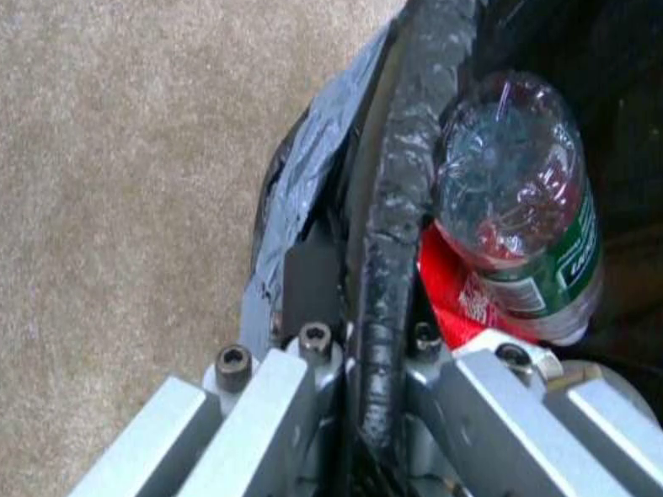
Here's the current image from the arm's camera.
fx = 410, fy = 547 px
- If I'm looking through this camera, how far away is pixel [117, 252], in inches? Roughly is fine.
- Maybe 13 inches.
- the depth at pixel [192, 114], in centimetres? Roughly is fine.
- Looks like 38 centimetres.
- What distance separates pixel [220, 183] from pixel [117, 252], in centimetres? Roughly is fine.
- It's about 10 centimetres.
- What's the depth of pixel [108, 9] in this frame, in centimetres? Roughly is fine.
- Depth: 35 centimetres.
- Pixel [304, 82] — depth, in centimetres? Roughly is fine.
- 43 centimetres or so.
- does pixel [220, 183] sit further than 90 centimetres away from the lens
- no
